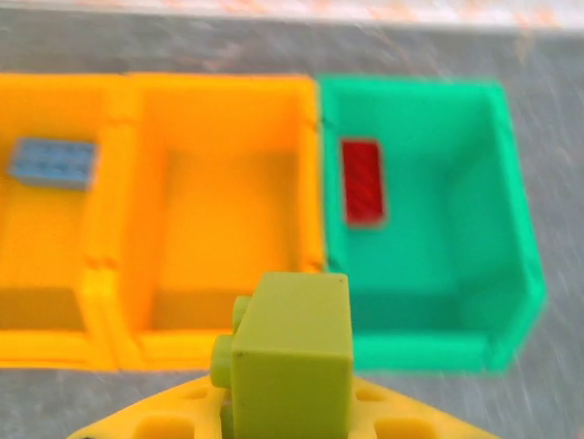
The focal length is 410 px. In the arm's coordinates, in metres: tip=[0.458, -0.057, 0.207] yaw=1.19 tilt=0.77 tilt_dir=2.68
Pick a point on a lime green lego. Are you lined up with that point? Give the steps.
Lime green lego: pixel (293, 359)
Spot straight below the gripper: (283, 397)
Offset right in the image ~ -0.001 m
Offset up in the image ~ 0.007 m
Image right, in the arm's axes = (cos(yaw), sin(yaw)) = (cos(1.19), sin(1.19)) = (0.372, 0.928)
Image up, in the arm's axes = (-sin(yaw), cos(yaw)) = (-0.928, 0.372)
Move = offset right * image right + offset up * image up = -0.001 * (0.372, 0.928) + 0.007 * (-0.928, 0.372) = (-0.007, 0.002) m
Goal = tip + move = (0.458, -0.057) + (-0.007, 0.002) = (0.451, -0.055) m
Distance to move = sqrt((-0.007)**2 + 0.002**2) = 0.007 m
Lined up (within 0.02 m)? 0.007 < 0.02, so yes
